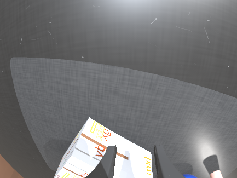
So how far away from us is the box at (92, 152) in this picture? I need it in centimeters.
13.1 cm
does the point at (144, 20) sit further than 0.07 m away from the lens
yes
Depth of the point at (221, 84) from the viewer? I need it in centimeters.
12.2 cm
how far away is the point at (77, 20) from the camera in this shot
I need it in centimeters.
11.9 cm
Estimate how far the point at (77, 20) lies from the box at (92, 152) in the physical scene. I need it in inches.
5.8 in
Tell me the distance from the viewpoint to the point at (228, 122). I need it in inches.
5.6 in
